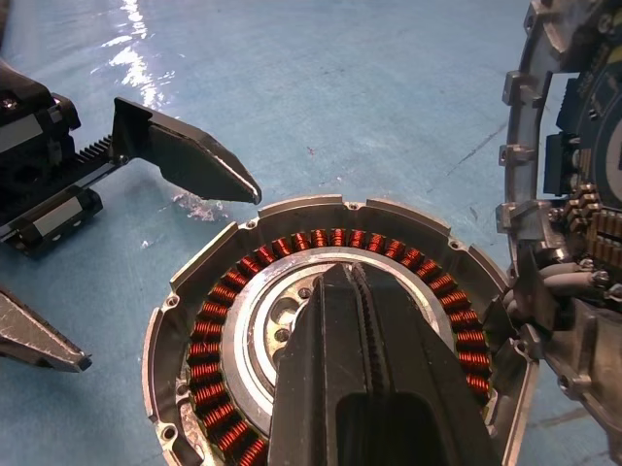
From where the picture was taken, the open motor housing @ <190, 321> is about 4.2 inches away.
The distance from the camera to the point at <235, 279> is 4.4 inches.
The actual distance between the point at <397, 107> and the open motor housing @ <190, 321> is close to 6.8 inches.
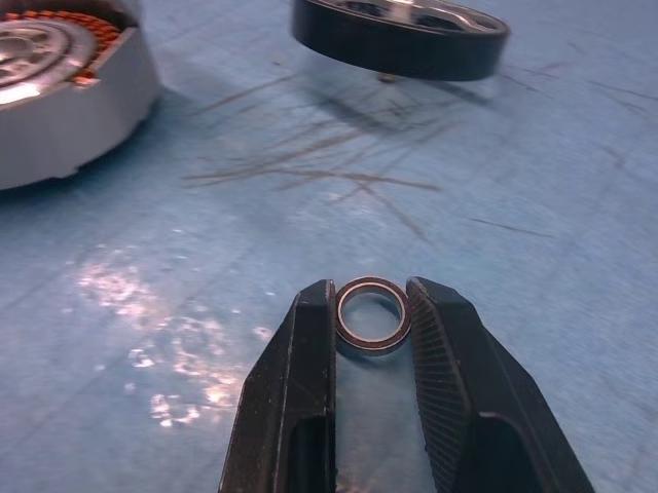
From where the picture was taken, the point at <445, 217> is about 5.2 inches away.
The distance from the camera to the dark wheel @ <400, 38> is 5.1 inches.
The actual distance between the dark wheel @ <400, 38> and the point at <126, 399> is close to 5.2 inches.
